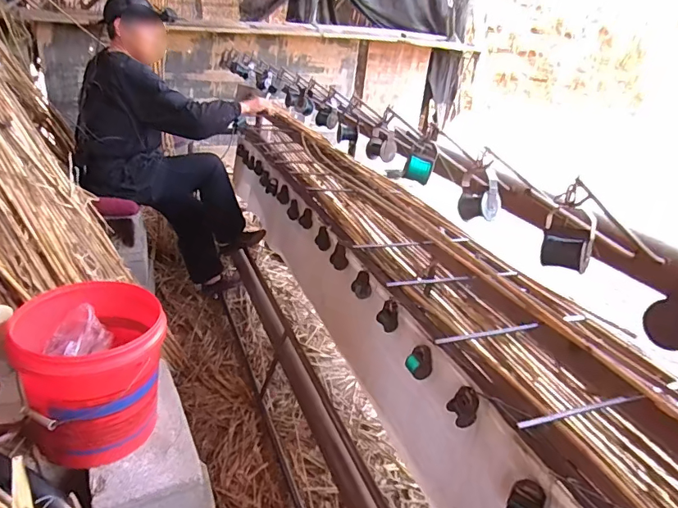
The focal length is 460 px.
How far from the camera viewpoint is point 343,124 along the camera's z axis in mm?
1160

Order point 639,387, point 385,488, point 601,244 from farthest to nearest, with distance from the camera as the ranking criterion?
1. point 385,488
2. point 601,244
3. point 639,387

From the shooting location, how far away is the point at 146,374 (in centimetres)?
81.3

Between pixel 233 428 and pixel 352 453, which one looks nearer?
pixel 352 453

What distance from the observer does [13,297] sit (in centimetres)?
101.3

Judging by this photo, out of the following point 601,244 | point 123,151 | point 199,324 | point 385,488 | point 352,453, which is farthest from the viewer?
point 199,324

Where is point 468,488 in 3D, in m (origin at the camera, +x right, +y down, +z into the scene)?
(0.254, 0.471, 0.972)

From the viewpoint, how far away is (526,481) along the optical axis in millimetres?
812

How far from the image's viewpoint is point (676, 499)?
855mm

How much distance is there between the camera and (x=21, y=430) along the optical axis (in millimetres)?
838

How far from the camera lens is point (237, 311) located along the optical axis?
226.9cm

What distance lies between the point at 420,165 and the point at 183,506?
2.509ft

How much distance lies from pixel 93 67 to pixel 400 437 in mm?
1734

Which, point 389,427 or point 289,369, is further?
point 289,369

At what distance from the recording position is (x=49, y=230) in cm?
108.0

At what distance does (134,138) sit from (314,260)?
88.2 centimetres

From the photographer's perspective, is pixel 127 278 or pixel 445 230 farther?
pixel 127 278

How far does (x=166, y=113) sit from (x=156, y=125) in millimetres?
90

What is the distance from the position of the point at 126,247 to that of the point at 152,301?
95.1cm

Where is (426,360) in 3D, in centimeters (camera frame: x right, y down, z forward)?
(19.1, 23.6, 106.5)

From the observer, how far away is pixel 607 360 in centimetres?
70.2

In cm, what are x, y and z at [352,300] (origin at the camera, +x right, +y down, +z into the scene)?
(3.6, 14.1, 143.4)

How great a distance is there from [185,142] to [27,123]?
1.290m
